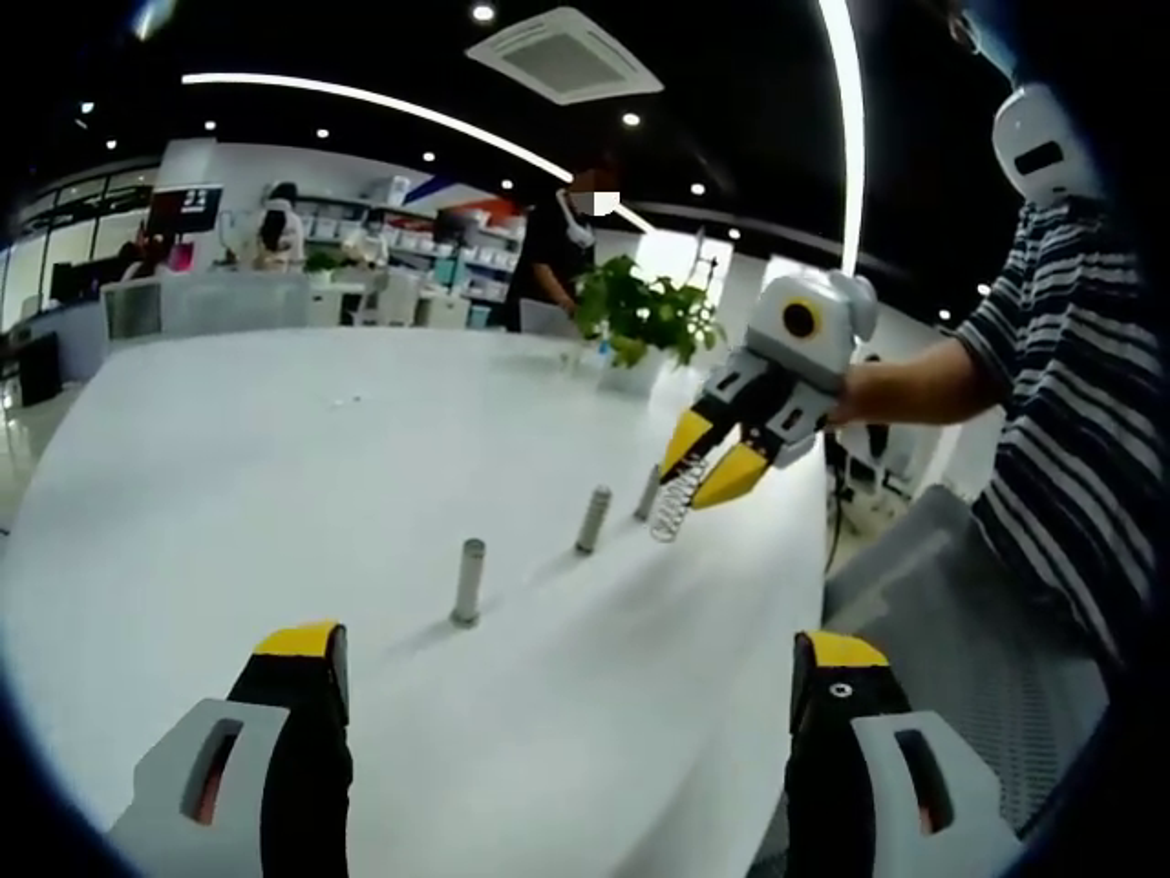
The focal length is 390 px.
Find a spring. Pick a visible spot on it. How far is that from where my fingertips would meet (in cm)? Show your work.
Where the fingertips would meet: at (590, 635), depth ≈ 11.6 cm
Spring: at (677, 494), depth ≈ 20.1 cm
Ahead = object depth − fingertip depth = 20.1 − 11.6 = 8.5 cm
Right of the fingertips ≈ 4.9 cm
Down from the fingertips ≈ -3.7 cm
Straight-line distance = √(ahead² + right² + down²) = √(8.5² + 4.9² + (-3.7)²) = 10.5 cm
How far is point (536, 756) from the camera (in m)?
0.141
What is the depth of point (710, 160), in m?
2.987
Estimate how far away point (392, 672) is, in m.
0.161
